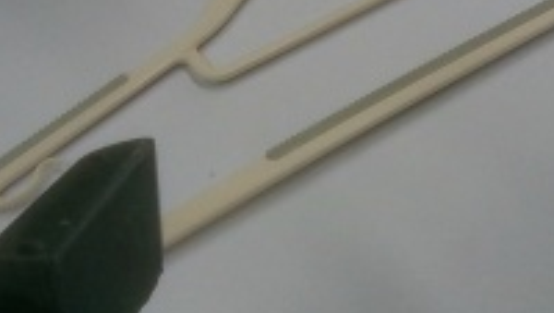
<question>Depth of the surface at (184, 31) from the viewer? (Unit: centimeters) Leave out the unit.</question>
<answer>26.6</answer>
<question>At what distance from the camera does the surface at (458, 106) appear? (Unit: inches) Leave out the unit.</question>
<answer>8.7</answer>
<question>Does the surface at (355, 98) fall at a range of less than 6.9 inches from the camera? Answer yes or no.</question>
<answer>No.</answer>
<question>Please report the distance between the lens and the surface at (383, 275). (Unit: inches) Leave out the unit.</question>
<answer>7.3</answer>
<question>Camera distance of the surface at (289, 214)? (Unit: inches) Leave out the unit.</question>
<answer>8.0</answer>
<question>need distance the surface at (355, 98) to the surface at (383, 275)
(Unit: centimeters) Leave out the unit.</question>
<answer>7.4</answer>
